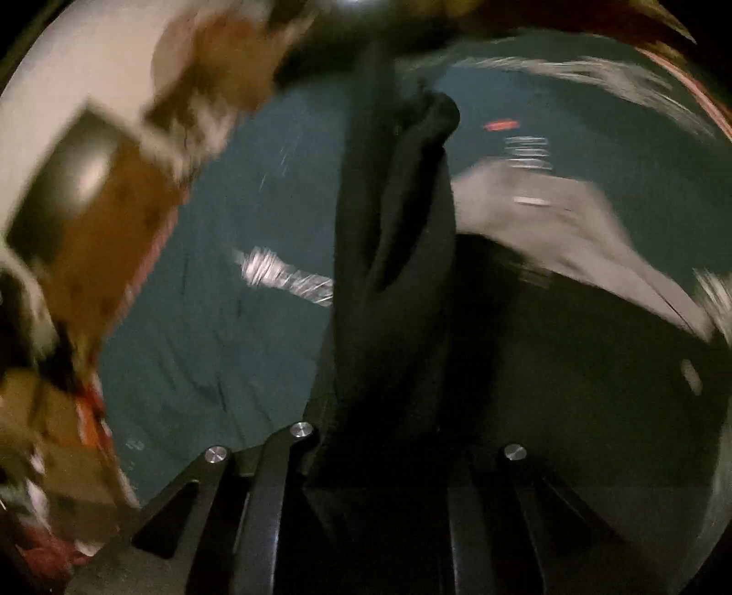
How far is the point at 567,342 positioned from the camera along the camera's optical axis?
0.529 feet

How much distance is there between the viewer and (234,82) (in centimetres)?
100.3

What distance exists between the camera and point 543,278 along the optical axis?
0.19m

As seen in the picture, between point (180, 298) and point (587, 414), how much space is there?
0.51 meters

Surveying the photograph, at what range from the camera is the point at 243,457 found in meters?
0.08

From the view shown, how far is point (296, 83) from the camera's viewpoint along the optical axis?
0.65 meters

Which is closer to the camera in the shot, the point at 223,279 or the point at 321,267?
the point at 321,267

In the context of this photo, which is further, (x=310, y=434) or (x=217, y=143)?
(x=217, y=143)

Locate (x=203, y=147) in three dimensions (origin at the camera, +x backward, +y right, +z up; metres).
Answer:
(-1.128, -0.837, 0.830)

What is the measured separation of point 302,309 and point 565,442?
0.836 feet

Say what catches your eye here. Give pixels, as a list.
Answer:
- dark garment (394, 238)

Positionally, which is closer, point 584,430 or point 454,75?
point 584,430

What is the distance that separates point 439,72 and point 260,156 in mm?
396

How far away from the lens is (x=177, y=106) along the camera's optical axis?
1025 mm

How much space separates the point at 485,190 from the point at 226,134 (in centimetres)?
142.6

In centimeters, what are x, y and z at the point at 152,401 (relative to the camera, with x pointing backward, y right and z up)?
(-31.5, -31.2, -14.0)

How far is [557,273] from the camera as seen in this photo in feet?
0.61

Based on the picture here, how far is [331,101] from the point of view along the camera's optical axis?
0.49m
